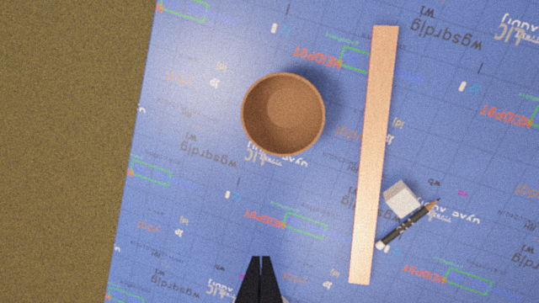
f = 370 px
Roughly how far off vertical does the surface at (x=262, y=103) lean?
44°
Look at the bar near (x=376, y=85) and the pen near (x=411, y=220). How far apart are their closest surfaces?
0.4 centimetres
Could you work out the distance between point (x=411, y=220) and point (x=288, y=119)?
18.1 centimetres
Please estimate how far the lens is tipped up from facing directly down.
19°
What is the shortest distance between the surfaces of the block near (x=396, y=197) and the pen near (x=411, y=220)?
1.4 centimetres
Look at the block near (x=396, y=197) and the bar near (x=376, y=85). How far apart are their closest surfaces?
0.6 centimetres
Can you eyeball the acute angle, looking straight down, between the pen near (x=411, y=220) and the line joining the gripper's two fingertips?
46°
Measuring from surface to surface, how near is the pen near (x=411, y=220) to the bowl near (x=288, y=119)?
14.8 centimetres
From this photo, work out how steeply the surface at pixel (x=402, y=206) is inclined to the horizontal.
0°
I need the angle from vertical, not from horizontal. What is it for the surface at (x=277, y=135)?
39°
